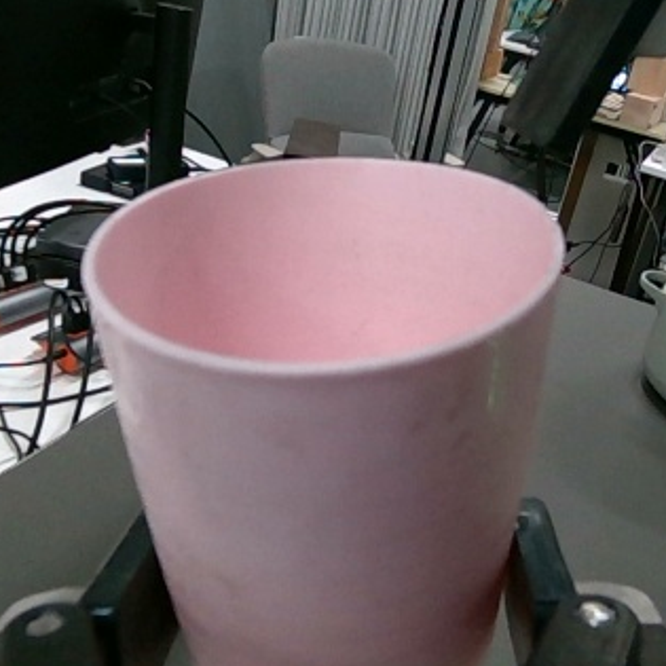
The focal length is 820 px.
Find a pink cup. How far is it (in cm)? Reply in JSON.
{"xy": [322, 328], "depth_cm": 16.2}
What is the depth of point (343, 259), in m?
0.159
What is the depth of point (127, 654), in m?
0.130
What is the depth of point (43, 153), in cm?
87.2
